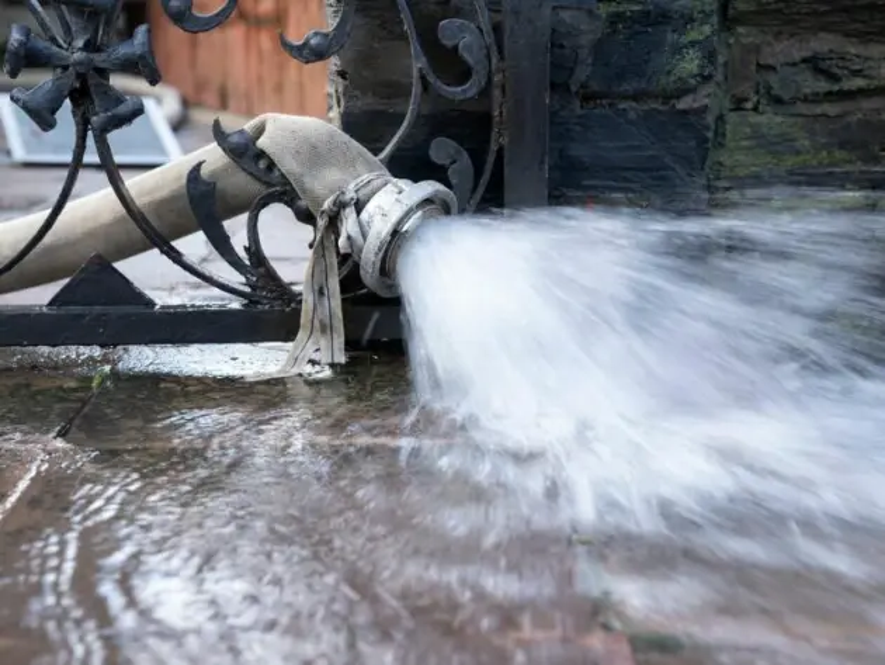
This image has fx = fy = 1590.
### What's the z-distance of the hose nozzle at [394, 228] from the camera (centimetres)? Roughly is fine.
Around 127 centimetres.

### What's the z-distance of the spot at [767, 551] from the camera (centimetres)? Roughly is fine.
Around 102 centimetres.

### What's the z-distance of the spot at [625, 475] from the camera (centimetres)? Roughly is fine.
Around 111 centimetres.

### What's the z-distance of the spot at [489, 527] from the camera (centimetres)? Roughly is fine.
Around 105 centimetres.

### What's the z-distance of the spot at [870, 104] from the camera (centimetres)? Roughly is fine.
Around 148 centimetres.

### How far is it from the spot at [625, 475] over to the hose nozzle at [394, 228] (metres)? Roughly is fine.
About 0.29 metres.

